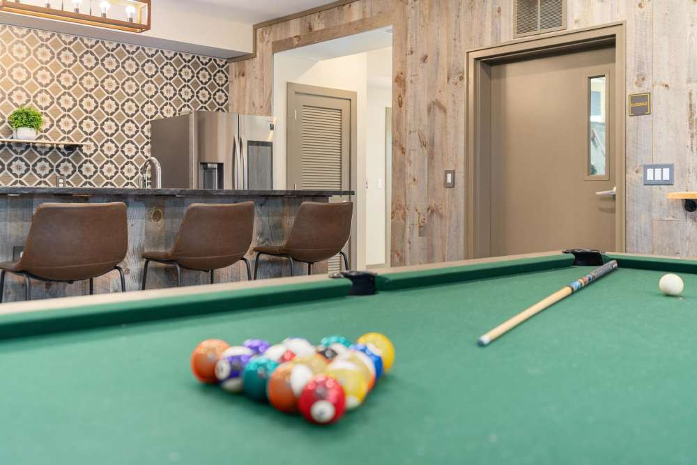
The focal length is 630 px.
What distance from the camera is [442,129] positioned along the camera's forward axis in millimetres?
4660

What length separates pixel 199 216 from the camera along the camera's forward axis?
338cm

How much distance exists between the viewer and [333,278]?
168cm

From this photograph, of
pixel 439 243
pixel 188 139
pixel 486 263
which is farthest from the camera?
pixel 188 139

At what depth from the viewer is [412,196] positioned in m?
4.88

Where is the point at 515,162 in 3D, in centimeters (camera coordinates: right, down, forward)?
(118, -50, 448)

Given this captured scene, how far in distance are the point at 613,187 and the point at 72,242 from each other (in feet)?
10.1

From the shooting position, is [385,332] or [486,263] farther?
[486,263]

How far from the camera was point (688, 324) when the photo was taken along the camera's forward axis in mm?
1309

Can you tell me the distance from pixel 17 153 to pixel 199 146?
156 cm

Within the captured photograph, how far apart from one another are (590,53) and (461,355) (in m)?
3.53

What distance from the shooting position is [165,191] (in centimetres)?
334

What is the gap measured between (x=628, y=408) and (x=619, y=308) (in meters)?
0.76

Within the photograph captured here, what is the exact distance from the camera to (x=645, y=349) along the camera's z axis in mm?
1099

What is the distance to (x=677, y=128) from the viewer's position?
3.50m

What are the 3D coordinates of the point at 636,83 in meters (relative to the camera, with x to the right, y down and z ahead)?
(1.65, -0.86, 3.65)

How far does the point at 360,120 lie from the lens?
6781 millimetres

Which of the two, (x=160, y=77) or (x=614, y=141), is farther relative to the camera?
(x=160, y=77)

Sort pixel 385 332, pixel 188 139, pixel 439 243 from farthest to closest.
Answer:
pixel 188 139
pixel 439 243
pixel 385 332

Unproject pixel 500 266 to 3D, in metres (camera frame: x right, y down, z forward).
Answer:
(0.49, 0.11, 2.05)

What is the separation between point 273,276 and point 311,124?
2.67 metres

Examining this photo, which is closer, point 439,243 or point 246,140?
point 439,243

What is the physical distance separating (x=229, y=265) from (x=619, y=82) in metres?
2.51
